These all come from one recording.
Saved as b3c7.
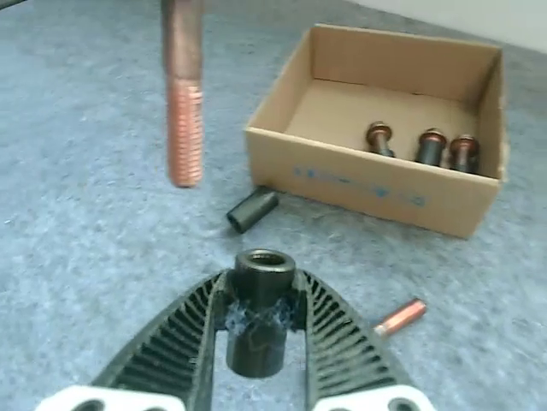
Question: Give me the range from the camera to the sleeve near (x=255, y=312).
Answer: About 11.1 cm.

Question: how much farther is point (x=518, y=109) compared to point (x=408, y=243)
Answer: About 7.2 cm.

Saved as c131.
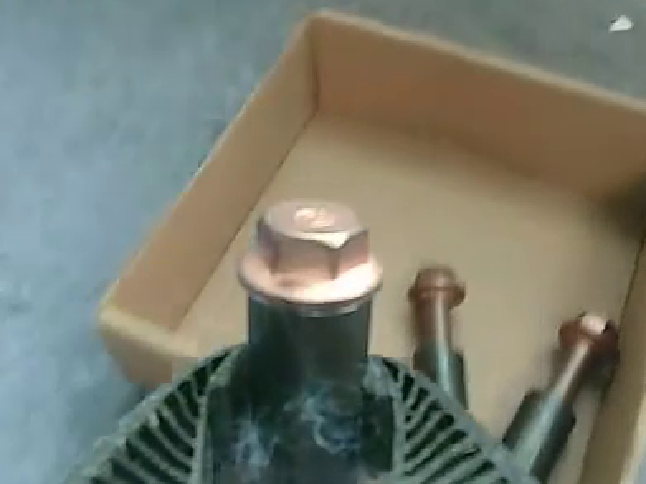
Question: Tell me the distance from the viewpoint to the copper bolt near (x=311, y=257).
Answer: About 10.6 cm.

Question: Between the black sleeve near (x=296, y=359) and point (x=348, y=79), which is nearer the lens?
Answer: The black sleeve near (x=296, y=359).

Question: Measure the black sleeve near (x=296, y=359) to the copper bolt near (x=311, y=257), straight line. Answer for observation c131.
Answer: About 1.5 cm.

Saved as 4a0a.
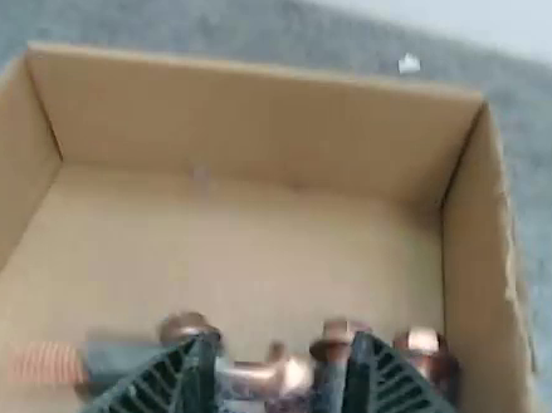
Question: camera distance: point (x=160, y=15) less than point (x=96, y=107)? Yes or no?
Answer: No.

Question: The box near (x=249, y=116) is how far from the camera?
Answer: About 18.7 cm.

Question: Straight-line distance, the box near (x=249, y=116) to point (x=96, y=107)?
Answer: About 5.3 cm.

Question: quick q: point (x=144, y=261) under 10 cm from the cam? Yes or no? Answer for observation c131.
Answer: No.

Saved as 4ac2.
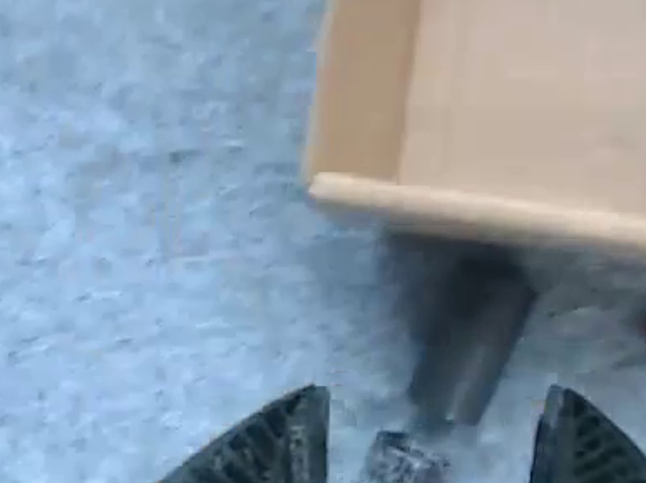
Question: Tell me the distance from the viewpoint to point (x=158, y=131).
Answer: About 21.1 cm.

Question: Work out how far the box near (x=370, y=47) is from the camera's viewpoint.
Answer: About 15.6 cm.

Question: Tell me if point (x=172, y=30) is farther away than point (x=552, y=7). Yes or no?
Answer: Yes.

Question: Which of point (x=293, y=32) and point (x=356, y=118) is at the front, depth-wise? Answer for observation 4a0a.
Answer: Point (x=356, y=118).

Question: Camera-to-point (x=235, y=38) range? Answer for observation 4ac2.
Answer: About 20.6 cm.

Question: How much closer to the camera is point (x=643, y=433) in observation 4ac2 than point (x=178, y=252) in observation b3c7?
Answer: 9.6 cm.

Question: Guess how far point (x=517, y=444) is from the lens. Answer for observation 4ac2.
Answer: About 16.9 cm.

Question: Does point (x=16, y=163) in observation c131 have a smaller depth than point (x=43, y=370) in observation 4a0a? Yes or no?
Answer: No.

